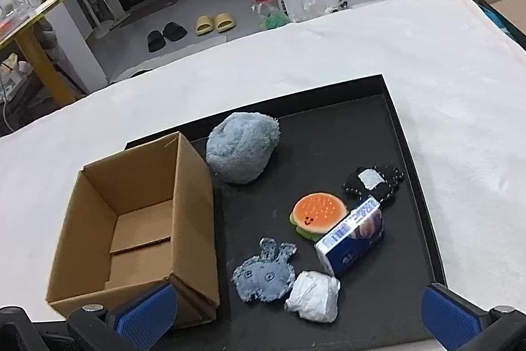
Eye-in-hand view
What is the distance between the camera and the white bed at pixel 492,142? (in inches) Depth: 15.7in.
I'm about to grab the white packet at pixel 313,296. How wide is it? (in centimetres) About 4.1cm across.
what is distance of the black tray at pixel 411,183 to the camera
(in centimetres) Somewhere near 39.8cm.
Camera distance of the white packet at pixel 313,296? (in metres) Approximately 0.313m.
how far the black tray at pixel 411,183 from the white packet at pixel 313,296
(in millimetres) Approximately 168mm.
